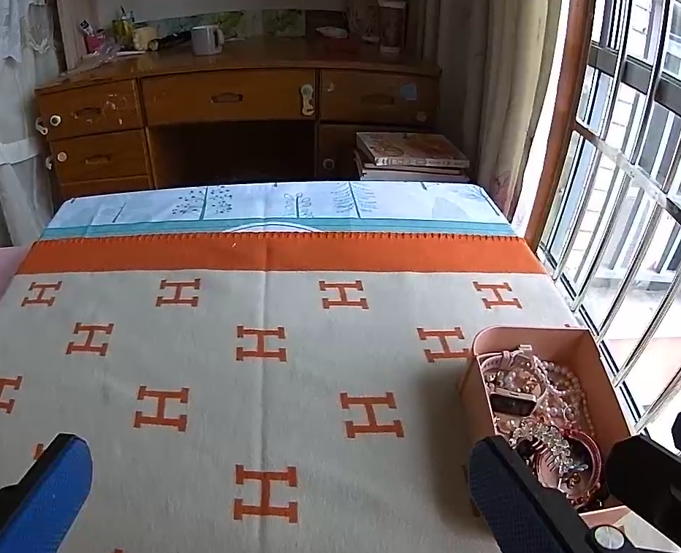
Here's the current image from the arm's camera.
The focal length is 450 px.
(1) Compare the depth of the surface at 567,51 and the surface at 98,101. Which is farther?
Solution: surface at 98,101
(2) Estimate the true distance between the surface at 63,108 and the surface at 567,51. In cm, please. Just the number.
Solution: 134.4
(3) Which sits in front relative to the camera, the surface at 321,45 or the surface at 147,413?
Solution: surface at 147,413
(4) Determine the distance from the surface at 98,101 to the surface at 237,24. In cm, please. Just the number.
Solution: 66.0
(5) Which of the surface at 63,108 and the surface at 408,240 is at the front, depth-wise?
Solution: surface at 408,240
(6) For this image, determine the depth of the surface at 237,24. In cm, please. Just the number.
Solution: 146.6
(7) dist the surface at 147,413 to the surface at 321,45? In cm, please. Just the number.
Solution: 128.9
